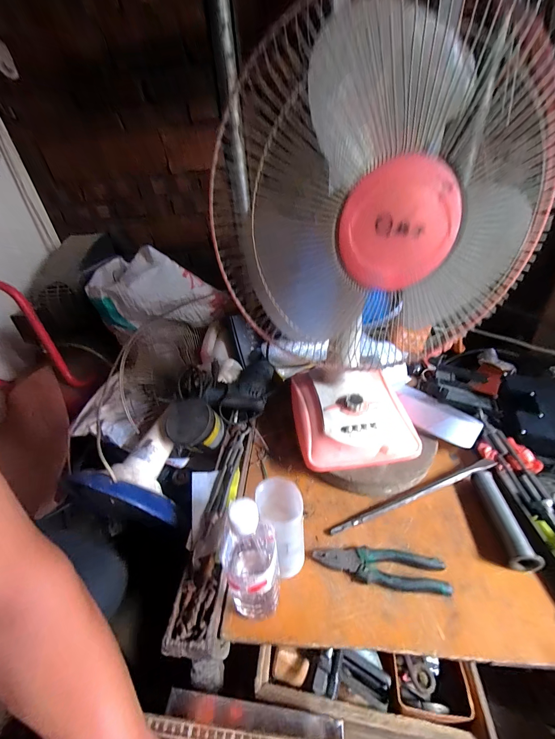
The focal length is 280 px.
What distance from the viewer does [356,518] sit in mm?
477

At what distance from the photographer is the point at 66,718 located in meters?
0.245

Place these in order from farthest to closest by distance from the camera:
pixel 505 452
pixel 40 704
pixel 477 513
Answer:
1. pixel 505 452
2. pixel 477 513
3. pixel 40 704

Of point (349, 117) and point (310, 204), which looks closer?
point (310, 204)

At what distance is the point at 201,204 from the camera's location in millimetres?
935

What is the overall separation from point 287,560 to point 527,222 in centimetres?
49.0

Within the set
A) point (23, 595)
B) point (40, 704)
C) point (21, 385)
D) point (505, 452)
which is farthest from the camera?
point (21, 385)

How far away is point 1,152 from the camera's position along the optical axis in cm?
63.4

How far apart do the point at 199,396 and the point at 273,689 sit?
1.522 feet

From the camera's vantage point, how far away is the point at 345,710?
1.224ft

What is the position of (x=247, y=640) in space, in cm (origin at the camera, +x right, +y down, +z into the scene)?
(-3.9, 36.0, 37.2)

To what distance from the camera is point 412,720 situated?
36.3cm

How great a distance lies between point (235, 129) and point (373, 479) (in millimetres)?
708

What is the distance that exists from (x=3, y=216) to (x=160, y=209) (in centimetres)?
40.4

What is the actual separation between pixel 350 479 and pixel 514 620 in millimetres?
258

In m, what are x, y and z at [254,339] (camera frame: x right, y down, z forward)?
(-0.062, -0.081, 0.765)

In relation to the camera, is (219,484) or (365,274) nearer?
(365,274)

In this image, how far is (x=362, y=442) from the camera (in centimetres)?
51.8

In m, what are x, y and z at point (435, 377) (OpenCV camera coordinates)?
(0.406, 0.020, 0.722)

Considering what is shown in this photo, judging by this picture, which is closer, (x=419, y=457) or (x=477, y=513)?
(x=477, y=513)

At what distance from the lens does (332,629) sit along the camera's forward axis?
0.371 metres

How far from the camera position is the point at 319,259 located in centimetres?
29.4

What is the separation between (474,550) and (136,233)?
113.5 cm
